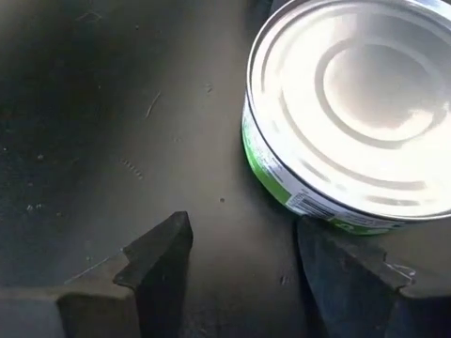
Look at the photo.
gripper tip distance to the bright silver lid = 6 centimeters
